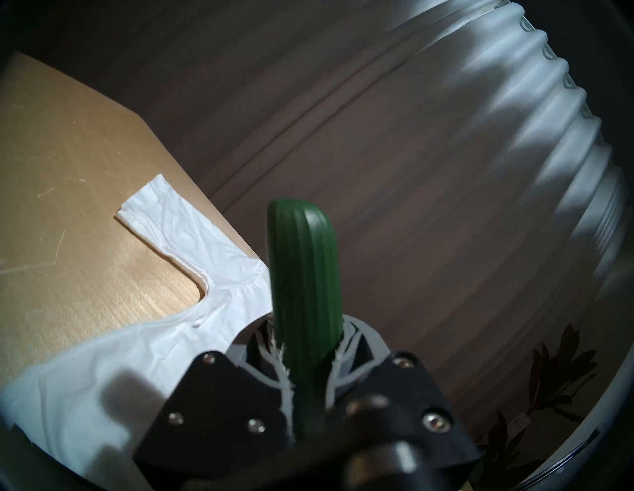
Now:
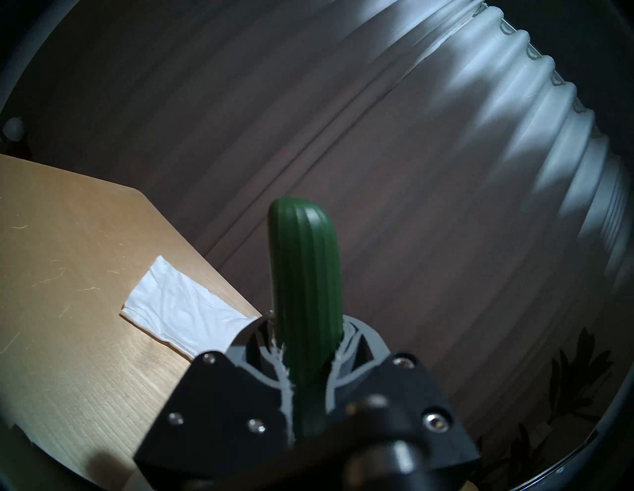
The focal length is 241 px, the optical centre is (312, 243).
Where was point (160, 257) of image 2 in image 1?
[160, 176]
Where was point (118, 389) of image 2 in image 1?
[101, 293]
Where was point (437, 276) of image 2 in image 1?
[432, 255]
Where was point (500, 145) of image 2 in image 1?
[507, 134]
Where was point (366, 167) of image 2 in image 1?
[375, 135]
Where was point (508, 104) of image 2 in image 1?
[520, 96]
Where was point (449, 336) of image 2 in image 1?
[436, 315]
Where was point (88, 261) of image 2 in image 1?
[82, 155]
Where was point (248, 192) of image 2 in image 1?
[248, 146]
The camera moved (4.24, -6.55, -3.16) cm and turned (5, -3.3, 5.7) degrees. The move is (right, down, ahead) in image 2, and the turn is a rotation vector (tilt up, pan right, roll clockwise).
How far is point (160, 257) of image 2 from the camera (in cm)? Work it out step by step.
In image 1: (160, 176)
Lens distortion: too large to triangulate
Depth ~ 36.1 cm
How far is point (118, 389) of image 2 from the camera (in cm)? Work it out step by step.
In image 1: (101, 293)
Lens distortion: too large to triangulate
Depth ~ 16.4 cm
